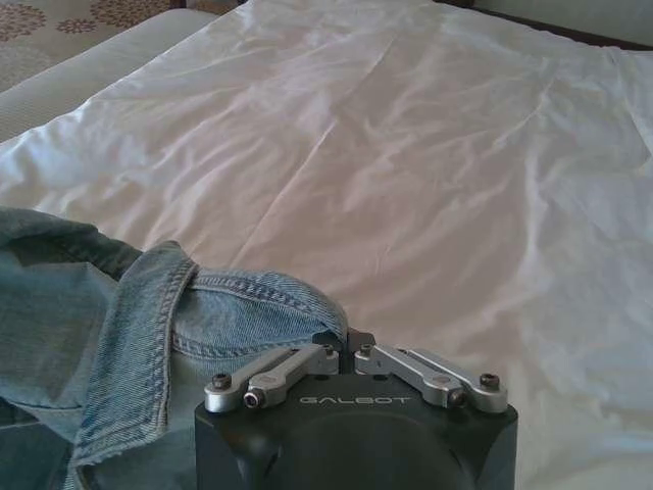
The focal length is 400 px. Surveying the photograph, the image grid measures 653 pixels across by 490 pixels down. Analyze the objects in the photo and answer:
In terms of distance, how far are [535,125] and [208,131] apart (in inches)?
26.39

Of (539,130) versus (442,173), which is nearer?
(442,173)

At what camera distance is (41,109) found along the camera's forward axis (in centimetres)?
100.0

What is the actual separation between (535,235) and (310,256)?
34.9 centimetres

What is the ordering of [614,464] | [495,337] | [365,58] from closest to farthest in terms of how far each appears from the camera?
[614,464]
[495,337]
[365,58]

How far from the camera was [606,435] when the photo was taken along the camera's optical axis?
416mm

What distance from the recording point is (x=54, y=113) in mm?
983

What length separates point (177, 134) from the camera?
2.233ft

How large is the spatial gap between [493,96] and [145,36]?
1.109 meters

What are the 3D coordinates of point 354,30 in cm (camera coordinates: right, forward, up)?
(8.7, 104.1, 57.0)

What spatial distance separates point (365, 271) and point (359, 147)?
0.273 m

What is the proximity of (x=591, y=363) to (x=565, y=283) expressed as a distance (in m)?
0.118

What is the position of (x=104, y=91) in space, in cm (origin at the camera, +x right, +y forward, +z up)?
(-40.5, 73.9, 29.1)

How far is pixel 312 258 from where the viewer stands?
54.0 cm

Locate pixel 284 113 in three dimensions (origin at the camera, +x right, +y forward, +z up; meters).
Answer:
(-0.070, 0.746, 0.250)

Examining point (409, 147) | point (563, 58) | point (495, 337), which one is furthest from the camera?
point (563, 58)

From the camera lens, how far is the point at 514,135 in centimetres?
80.4

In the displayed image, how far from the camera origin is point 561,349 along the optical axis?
0.483 meters

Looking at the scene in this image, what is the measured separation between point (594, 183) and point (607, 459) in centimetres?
49.1

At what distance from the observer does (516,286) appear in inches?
21.29

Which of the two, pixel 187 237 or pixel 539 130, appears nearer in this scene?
pixel 187 237

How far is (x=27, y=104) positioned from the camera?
101.0 centimetres
